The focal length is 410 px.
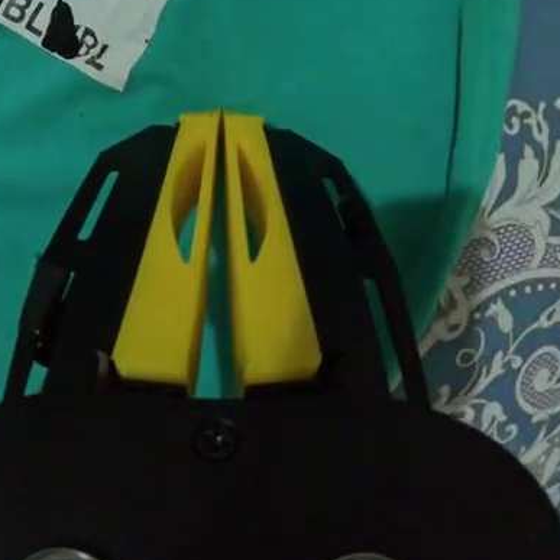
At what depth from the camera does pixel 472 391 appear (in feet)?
0.597

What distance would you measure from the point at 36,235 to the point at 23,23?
11.1 cm

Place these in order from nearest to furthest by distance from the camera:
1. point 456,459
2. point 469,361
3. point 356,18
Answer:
point 456,459
point 356,18
point 469,361

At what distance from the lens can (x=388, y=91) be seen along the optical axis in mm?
148

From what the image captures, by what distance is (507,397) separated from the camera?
7.18 inches

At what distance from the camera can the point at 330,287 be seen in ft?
0.260

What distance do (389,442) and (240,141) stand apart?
7.8 centimetres

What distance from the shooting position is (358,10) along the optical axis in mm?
140

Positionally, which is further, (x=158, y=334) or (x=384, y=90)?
(x=384, y=90)

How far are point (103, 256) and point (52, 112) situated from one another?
0.130 metres

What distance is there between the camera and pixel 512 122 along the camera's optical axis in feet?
0.502

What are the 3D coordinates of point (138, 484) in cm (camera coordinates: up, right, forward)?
(-2.8, -1.7, 5.0)

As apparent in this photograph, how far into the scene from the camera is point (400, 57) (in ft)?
0.473

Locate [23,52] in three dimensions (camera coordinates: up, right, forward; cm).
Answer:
(10.6, -12.8, 15.1)

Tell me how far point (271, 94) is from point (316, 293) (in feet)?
0.345

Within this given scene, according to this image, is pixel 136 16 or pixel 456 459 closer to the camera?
pixel 456 459

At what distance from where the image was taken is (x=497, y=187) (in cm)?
16.1

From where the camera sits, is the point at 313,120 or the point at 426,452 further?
the point at 313,120

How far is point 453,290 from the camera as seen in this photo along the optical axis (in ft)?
0.564

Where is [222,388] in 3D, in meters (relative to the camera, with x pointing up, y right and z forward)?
(-0.048, -0.024, 0.181)

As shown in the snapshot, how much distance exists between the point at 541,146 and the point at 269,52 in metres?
0.127

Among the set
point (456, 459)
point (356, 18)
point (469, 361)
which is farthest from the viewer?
point (469, 361)

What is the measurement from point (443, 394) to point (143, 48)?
0.205 meters
